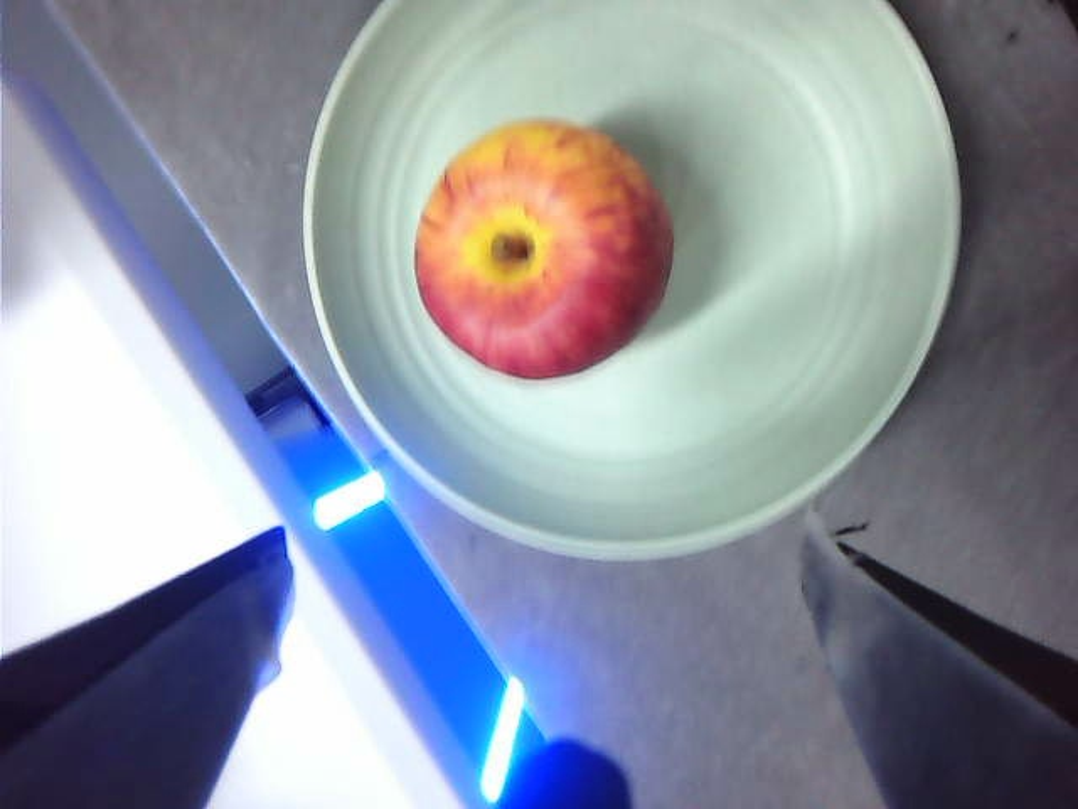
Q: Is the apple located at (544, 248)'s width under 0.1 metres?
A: yes
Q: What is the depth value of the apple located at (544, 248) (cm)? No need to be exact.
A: 20 centimetres
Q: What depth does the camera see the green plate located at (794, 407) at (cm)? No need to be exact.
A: 25 centimetres
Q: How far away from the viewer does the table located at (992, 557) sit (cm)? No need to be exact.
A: 25 centimetres
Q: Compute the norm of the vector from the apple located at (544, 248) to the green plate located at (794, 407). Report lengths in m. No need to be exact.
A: 0.11 metres
